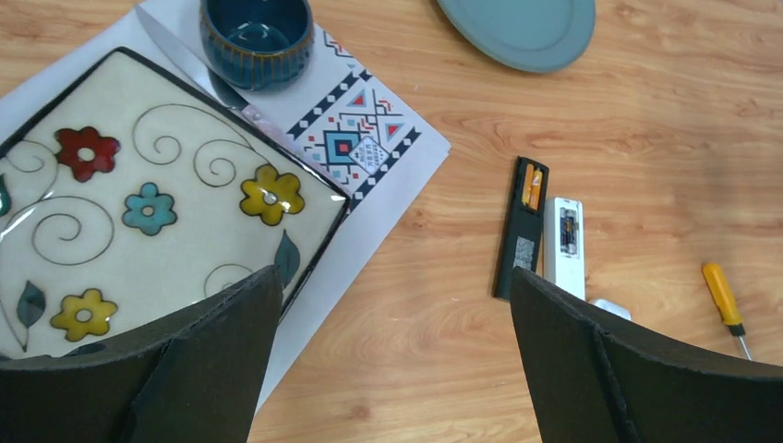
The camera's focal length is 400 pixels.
**Question:** Distance-wise, which is closer to the fingertips: the blue cup or the flowered square plate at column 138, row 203? Answer in JSON.
**Answer:** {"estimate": "flowered square plate"}

**Question:** How far does the patterned placemat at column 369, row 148 sit from the gripper fingertips? Measure in cm. Answer in JSON.
**Answer:** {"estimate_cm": 23.7}

**Question:** lateral offset of the batteries from the gripper fingers? Measure in cm. Answer in JSON. Use signs: + is left.
**Answer:** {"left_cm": -13.8}

**Question:** Left or right: which way must the jaws travel to line up with the dark battery? Answer in JSON.
**Answer:** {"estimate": "right"}

